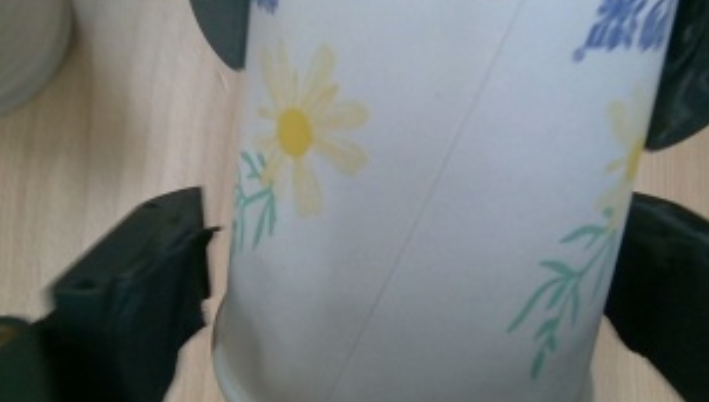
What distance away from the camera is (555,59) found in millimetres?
55

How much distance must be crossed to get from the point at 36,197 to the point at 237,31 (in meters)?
0.13

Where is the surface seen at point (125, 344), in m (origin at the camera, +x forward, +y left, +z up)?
(0.062, 0.028, -0.018)

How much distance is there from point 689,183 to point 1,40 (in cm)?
24.4

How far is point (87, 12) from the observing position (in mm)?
179

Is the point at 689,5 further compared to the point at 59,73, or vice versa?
the point at 59,73

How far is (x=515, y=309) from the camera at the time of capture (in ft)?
0.21

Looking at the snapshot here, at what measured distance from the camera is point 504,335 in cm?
6.5

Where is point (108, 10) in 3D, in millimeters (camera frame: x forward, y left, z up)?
(180, 87, 68)

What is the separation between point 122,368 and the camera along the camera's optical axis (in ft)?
0.20

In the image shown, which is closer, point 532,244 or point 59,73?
point 532,244

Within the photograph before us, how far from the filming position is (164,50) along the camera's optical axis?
0.18 m

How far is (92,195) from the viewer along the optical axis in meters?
0.17

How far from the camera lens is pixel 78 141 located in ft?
0.56

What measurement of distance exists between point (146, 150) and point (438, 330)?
0.14m

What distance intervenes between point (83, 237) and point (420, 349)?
0.14 meters

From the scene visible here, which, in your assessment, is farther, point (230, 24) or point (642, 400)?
point (642, 400)

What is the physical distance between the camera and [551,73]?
0.06 meters

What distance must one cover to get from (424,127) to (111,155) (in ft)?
0.48

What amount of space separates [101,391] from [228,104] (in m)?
0.13

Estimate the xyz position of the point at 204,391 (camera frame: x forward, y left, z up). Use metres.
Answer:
(0.162, 0.048, -0.062)
